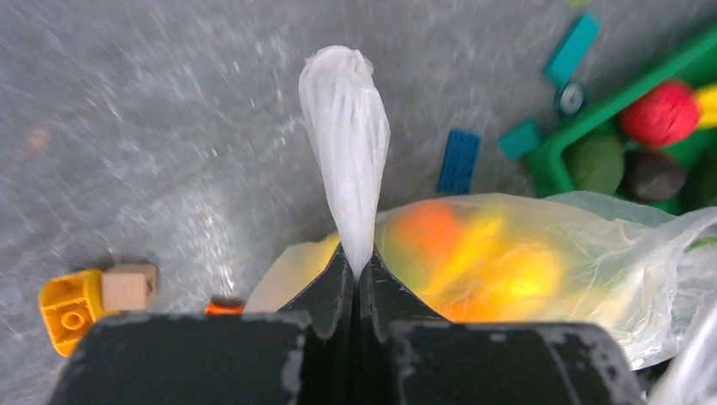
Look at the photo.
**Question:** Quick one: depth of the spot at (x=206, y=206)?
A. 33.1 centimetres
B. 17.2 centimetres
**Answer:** A

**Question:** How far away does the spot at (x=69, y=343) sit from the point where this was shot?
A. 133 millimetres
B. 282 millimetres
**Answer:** B

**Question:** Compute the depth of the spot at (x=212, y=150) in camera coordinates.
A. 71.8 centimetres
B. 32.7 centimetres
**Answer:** B

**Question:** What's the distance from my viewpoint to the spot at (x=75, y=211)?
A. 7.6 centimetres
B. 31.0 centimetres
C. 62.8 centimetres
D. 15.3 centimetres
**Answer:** B

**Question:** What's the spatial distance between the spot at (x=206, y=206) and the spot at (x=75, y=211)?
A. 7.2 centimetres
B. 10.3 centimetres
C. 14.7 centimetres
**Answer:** B

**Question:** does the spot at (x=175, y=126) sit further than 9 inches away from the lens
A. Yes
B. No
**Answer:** A

